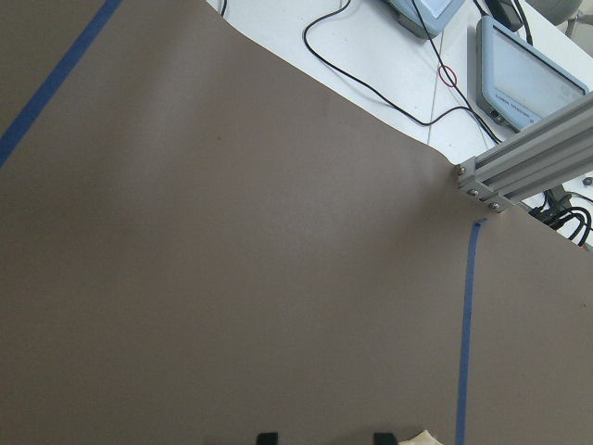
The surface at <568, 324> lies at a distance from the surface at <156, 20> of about 52 cm.
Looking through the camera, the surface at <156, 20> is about 36 cm away.
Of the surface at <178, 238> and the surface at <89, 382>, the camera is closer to the surface at <89, 382>.
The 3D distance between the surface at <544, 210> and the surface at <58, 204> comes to 63 cm.
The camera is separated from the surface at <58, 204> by 27 cm.
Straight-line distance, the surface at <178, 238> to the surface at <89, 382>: 10 cm.
